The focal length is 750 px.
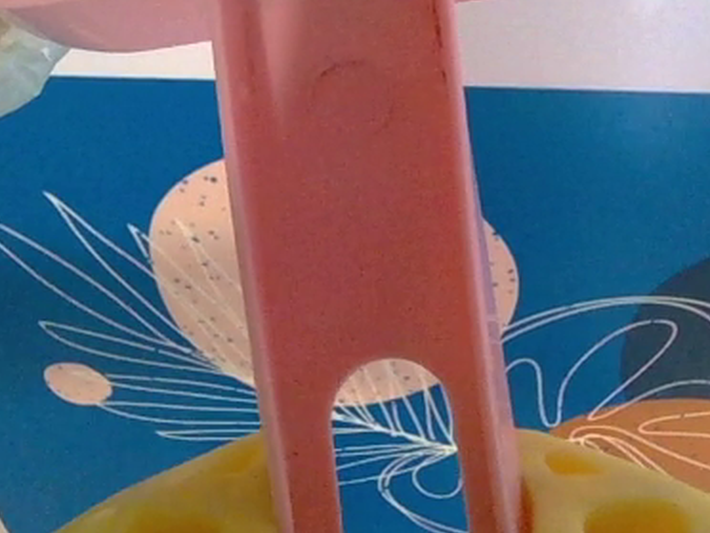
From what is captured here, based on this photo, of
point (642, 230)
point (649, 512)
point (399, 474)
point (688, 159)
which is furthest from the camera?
point (399, 474)

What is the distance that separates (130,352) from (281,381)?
0.338 m

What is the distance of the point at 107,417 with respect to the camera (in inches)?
17.26

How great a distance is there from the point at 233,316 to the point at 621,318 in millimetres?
189

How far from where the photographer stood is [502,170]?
0.306 metres

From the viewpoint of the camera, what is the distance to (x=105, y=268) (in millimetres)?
356

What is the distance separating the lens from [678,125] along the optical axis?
286 millimetres

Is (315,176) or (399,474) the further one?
(399,474)

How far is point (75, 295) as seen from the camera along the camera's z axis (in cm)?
36.9

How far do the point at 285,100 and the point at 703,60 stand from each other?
9.41 inches

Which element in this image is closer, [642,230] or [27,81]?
[27,81]

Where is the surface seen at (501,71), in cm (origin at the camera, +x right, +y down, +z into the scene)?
(5.5, -7.3, 27.5)

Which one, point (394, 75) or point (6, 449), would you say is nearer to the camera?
point (394, 75)

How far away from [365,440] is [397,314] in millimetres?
373

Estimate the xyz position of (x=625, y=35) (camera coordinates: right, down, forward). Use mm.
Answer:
(99, -84, 262)

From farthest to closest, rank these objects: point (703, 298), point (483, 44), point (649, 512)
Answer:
point (703, 298) > point (483, 44) > point (649, 512)

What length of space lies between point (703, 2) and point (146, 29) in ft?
0.745

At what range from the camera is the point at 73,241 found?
34.5 cm

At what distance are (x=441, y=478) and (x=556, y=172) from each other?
232mm

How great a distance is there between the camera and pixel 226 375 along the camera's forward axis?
1.336 ft

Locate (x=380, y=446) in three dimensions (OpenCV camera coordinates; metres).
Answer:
(0.015, 0.102, 0.445)

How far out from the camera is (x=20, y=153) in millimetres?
311

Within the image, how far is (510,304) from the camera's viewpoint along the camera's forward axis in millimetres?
361
